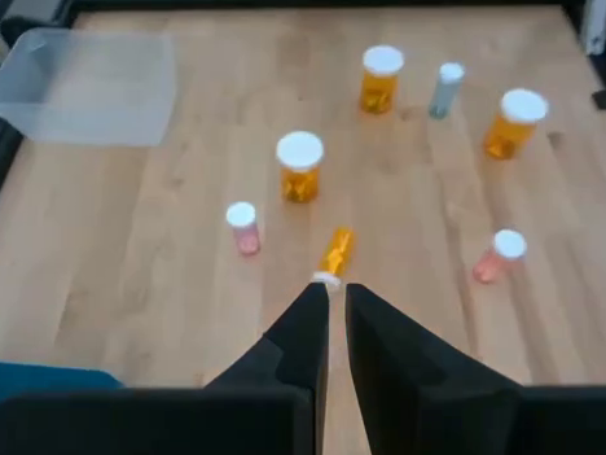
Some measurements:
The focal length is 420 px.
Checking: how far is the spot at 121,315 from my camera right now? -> 38.7 centimetres, roughly.
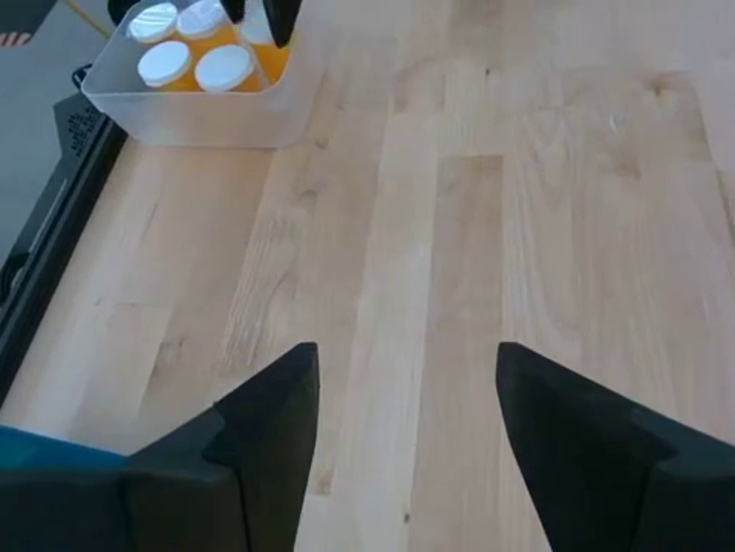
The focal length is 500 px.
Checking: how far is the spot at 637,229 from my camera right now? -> 32.4 centimetres, roughly.
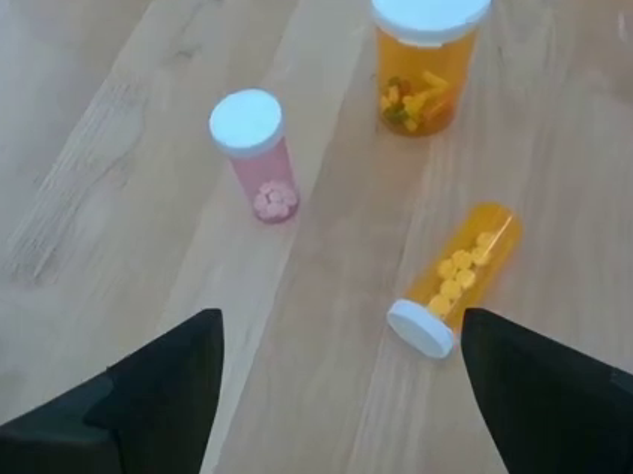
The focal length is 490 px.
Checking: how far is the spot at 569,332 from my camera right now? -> 18.8 centimetres, roughly.
